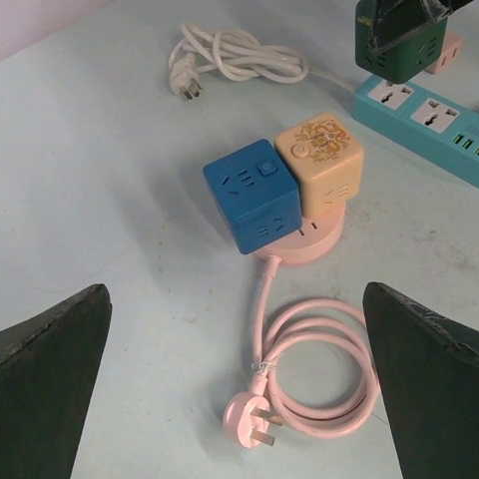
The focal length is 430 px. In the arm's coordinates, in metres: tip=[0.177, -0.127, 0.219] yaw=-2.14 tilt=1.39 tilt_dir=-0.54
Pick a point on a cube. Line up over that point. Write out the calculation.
Cube: pixel (399, 40)
Spot straight below the gripper: (282, 392)
Offset right in the picture: about 0.109 m
Offset up in the picture: about 0.227 m
Picture right, in the arm's axes = (cos(yaw), sin(yaw)) = (cos(-2.14), sin(-2.14)) = (-0.539, -0.842)
Picture up, in the arm's axes = (-sin(yaw), cos(yaw)) = (0.842, -0.539)
Move = offset right * picture right + offset up * picture up = 0.109 * (-0.539, -0.842) + 0.227 * (0.842, -0.539) = (0.132, -0.214) m
Goal = tip + move = (0.177, -0.127) + (0.132, -0.214) = (0.309, -0.341) m
Length of the move = sqrt(0.132^2 + (-0.214)^2) = 0.251 m
Already lined up (within 0.02 m)? 0.251 >= 0.02, so no
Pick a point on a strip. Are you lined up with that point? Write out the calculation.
Strip: pixel (436, 130)
Spot straight below the gripper: (282, 392)
Offset right in the picture: about 0.156 m
Offset up in the picture: about 0.222 m
Picture right, in the arm's axes = (cos(yaw), sin(yaw)) = (cos(-2.14), sin(-2.14)) = (-0.539, -0.842)
Picture up, in the arm's axes = (-sin(yaw), cos(yaw)) = (0.842, -0.539)
Move = offset right * picture right + offset up * picture up = 0.156 * (-0.539, -0.842) + 0.222 * (0.842, -0.539) = (0.103, -0.251) m
Goal = tip + move = (0.177, -0.127) + (0.103, -0.251) = (0.280, -0.378) m
Length of the move = sqrt(0.103^2 + (-0.251)^2) = 0.271 m
Lined up (within 0.02 m)? 0.271 >= 0.02, so no
